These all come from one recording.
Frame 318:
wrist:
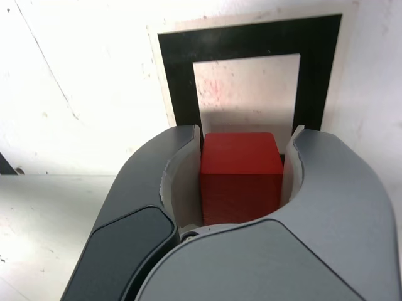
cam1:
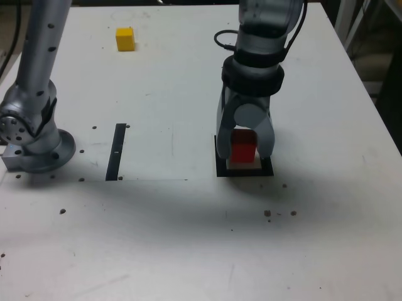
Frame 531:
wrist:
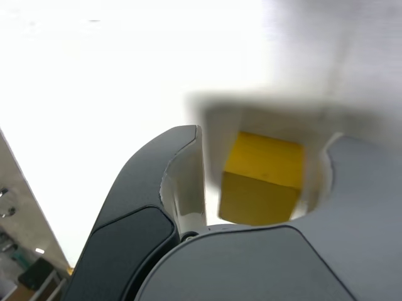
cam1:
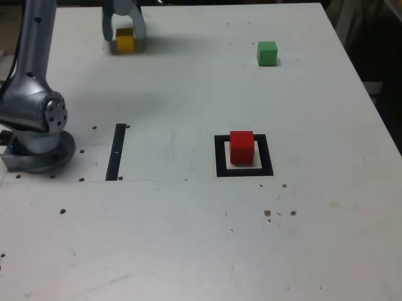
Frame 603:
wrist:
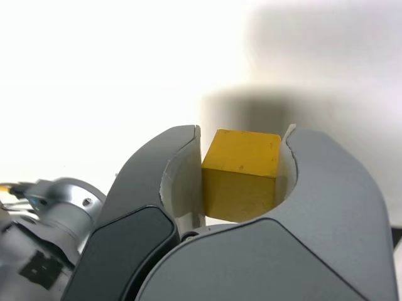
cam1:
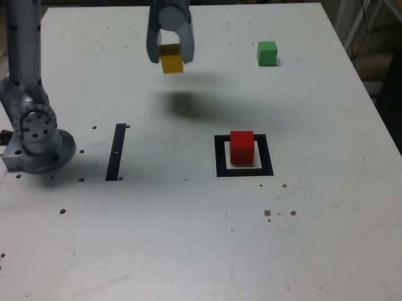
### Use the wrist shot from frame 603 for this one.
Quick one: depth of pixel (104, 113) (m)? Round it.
It's roughly 0.26 m from the lens.

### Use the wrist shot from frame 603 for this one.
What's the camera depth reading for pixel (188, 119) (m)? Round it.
About 0.24 m.

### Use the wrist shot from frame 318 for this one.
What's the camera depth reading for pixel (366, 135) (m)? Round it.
Close to 0.16 m.

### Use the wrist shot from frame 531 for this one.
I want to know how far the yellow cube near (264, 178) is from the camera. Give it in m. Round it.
About 0.13 m from the camera.

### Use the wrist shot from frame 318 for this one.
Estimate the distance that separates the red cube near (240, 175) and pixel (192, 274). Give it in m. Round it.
Estimated: 0.07 m.

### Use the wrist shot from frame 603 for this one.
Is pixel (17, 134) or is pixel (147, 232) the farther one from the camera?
Pixel (17, 134) is further away.

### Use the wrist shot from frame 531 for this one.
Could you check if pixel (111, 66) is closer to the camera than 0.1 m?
no

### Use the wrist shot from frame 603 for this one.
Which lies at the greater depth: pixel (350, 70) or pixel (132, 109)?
I think pixel (132, 109).

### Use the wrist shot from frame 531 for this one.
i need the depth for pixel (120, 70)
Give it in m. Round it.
About 0.16 m.

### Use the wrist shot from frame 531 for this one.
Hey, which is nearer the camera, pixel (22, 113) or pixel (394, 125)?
Pixel (394, 125), I think.

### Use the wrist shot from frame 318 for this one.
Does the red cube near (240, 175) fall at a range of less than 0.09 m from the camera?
no

